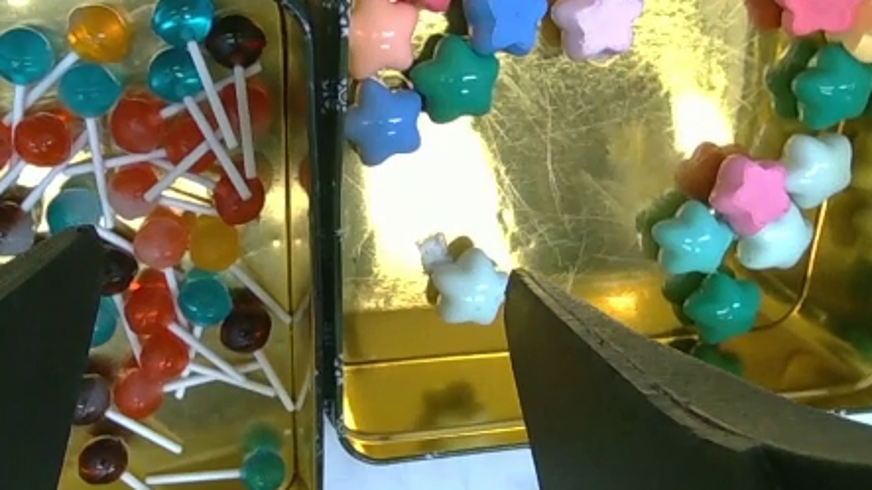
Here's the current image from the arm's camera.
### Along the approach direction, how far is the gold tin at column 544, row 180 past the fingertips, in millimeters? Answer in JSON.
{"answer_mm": 70}

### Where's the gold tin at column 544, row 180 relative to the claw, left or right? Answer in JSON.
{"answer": "right"}

